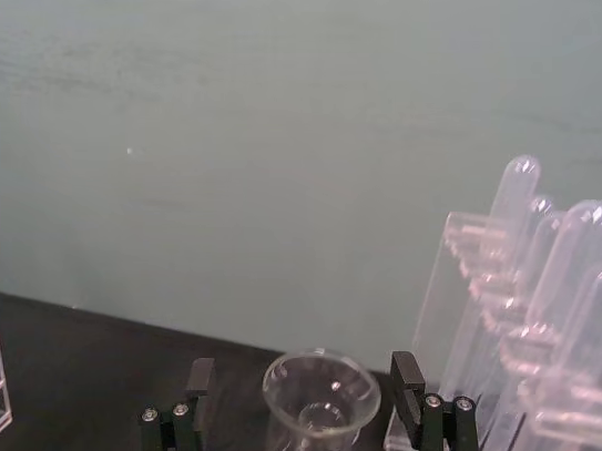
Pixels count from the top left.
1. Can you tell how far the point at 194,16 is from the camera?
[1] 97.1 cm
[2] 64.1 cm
2
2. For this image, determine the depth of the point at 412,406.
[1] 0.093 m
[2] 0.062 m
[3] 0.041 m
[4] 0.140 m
4
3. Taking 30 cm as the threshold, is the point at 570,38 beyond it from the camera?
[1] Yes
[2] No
1
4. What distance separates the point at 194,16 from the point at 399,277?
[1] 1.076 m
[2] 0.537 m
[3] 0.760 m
2
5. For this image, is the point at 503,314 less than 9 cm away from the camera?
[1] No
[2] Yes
1
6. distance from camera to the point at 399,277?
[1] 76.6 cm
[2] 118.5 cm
1
